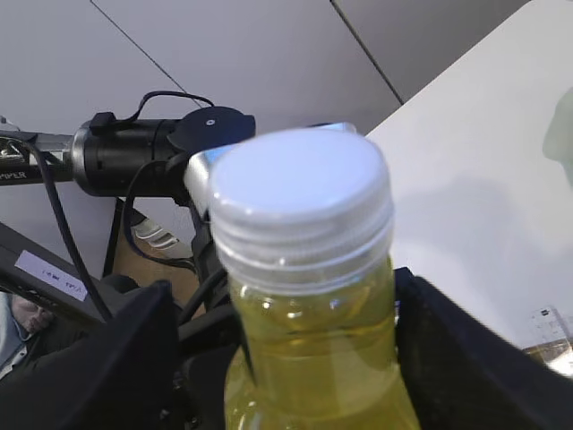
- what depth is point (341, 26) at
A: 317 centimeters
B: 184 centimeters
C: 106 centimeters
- C
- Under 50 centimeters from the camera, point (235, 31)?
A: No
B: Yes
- A
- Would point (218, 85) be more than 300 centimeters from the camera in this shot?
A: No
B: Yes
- A
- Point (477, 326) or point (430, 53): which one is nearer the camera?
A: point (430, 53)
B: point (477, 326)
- B
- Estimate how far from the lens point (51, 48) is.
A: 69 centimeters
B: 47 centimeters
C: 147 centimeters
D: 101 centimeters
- D
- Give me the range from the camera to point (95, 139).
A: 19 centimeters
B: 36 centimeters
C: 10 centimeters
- B
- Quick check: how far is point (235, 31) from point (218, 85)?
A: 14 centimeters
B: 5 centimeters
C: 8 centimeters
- A
